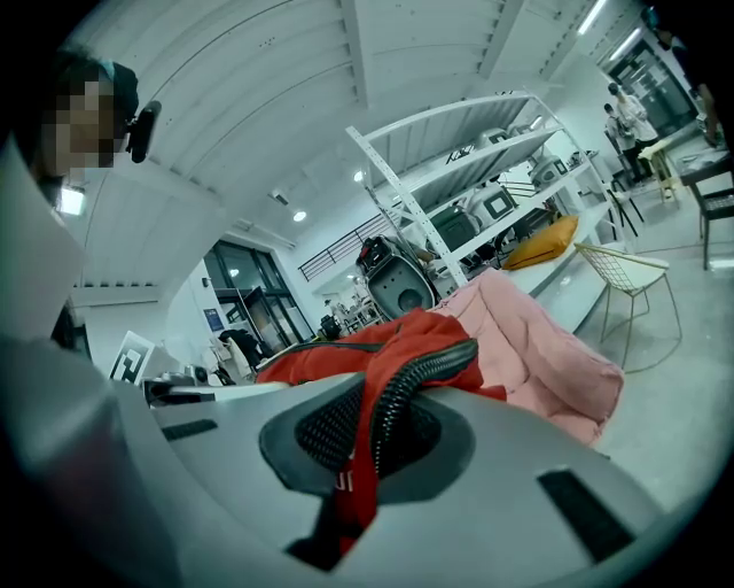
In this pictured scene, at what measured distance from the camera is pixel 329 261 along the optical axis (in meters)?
6.286

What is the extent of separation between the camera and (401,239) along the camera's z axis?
1364mm

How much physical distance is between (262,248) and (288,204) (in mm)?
1967

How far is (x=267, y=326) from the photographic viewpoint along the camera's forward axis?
3961 millimetres

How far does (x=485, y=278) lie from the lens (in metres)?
0.744

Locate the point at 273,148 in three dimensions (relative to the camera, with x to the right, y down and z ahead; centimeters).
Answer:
(-98.3, -138.9, 130.3)

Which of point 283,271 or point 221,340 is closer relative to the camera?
point 221,340

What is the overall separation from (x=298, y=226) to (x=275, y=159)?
17.608 ft

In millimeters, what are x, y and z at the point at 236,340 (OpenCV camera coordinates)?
(-2390, 913, 2532)

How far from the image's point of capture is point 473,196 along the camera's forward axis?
0.989 meters

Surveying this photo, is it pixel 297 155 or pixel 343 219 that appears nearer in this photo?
pixel 297 155

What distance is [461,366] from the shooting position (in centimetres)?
9.2

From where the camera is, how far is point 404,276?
104.3 cm

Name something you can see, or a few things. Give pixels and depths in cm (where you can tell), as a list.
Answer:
- black zipper strip (401, 395): 8.2 cm
- backpack (344, 363)
- pink seat (539, 345)

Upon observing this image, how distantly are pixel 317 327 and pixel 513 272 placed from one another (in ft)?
20.318

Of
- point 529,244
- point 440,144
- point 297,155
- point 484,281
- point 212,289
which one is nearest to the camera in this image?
point 484,281

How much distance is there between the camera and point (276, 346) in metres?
3.875

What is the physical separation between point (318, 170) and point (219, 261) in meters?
3.952
